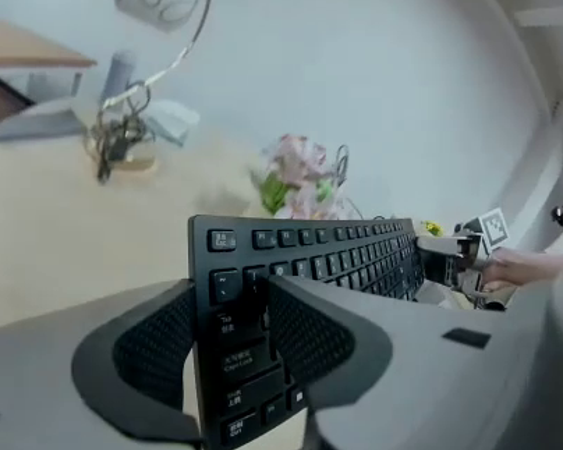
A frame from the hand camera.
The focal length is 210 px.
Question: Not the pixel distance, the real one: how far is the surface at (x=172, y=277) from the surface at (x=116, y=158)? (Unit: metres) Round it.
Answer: about 0.23 metres

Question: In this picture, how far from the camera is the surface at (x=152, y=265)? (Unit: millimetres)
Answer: about 243 millimetres

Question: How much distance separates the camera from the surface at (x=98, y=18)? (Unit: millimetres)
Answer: about 639 millimetres

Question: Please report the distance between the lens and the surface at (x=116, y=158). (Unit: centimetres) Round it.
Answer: about 28 centimetres

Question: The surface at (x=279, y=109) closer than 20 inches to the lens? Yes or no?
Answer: no

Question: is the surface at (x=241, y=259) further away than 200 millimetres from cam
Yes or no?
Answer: no

